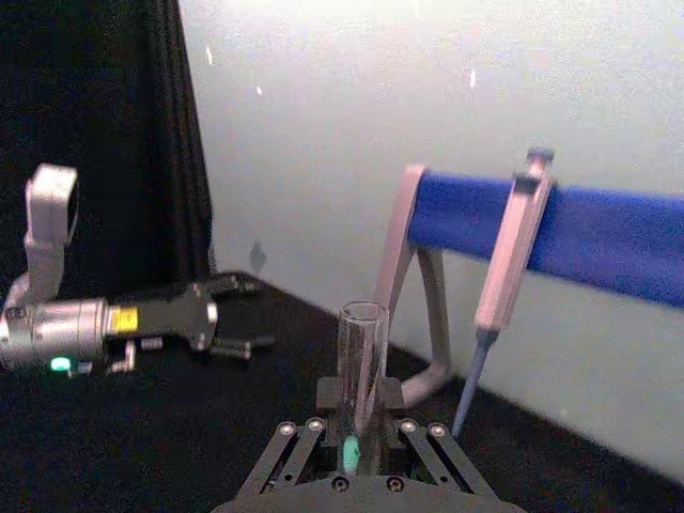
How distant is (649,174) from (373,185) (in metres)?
0.328

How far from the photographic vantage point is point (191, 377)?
53.6cm

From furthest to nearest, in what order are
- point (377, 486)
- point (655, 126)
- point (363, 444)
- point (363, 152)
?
1. point (363, 152)
2. point (655, 126)
3. point (363, 444)
4. point (377, 486)

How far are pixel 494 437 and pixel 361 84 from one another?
0.465m

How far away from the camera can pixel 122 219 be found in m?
0.919

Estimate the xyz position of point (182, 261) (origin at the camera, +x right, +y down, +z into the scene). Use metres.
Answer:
(-0.371, 0.011, 0.992)

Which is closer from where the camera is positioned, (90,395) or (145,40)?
(90,395)

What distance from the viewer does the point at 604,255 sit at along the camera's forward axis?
0.940ft

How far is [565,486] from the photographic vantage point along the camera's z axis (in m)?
0.375

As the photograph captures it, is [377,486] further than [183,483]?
No

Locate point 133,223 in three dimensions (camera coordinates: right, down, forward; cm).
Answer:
(-46.1, -7.4, 93.6)

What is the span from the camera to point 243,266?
94.4cm

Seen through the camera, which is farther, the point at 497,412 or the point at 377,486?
the point at 497,412

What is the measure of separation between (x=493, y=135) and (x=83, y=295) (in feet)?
2.836

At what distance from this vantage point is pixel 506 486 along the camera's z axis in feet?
1.232

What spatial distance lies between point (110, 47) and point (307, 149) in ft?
1.630

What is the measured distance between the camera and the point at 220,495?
0.364 meters

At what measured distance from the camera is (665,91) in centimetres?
33.7

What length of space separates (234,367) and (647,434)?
0.465 metres

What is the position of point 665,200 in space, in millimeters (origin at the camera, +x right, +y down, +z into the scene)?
(208, -36, 266)

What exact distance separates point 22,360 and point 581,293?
20.06 inches

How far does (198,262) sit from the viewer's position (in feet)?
3.333

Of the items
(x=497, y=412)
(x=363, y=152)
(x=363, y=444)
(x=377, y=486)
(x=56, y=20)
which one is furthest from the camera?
(x=56, y=20)
